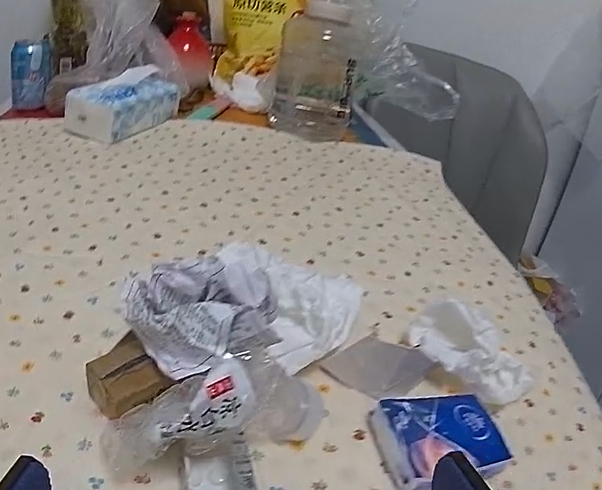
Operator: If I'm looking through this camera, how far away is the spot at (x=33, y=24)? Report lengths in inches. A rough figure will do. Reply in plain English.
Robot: Along the camera's viewing axis, the spot at (x=33, y=24) is 37 inches out.
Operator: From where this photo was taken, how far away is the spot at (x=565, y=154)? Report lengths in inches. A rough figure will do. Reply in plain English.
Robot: The spot at (x=565, y=154) appears at a camera distance of 52 inches.
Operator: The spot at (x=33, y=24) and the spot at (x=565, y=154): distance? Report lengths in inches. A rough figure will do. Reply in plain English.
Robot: As the crow flies, the spot at (x=33, y=24) to the spot at (x=565, y=154) is 57 inches.
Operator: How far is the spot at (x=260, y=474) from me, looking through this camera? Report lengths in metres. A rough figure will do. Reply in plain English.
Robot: The depth of the spot at (x=260, y=474) is 0.23 metres.
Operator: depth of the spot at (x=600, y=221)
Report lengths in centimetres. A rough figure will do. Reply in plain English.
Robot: The spot at (x=600, y=221) sits 120 centimetres from the camera.
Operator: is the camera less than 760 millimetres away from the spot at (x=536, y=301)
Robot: yes
